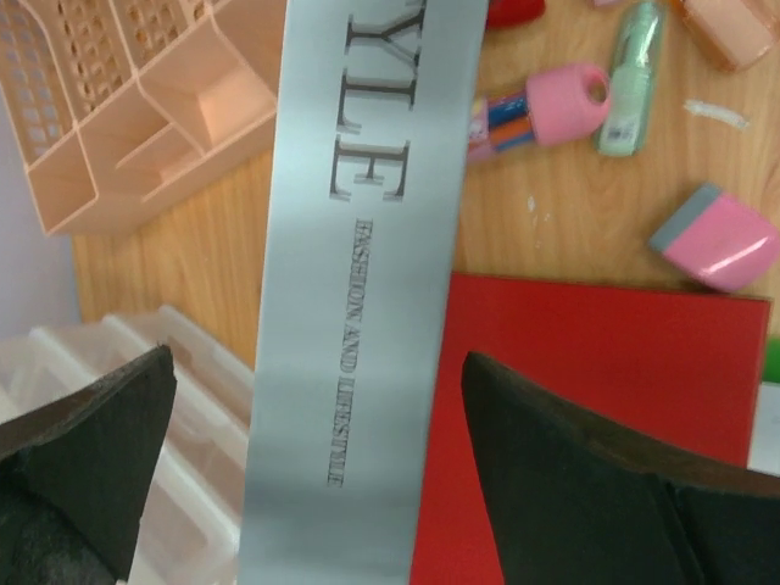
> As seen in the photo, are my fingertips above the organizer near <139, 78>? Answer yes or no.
No.
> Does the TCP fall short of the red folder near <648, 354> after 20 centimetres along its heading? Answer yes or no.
no
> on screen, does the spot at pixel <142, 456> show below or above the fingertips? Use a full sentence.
The spot at pixel <142, 456> appears below the fingertips in the 2D image.
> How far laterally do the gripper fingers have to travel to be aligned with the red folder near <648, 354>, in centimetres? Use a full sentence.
In the left-right direction, the red folder near <648, 354> is displaced from the claw by 18.6 centimetres to the right.
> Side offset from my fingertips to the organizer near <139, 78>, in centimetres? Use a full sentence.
To line the gripper up with the organizer near <139, 78>, it needs to move 13.6 centimetres to the left.
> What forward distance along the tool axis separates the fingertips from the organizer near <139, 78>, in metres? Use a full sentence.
Along the gripper's pointing direction, the organizer near <139, 78> lies ahead of the fingertips by 0.290 metres.
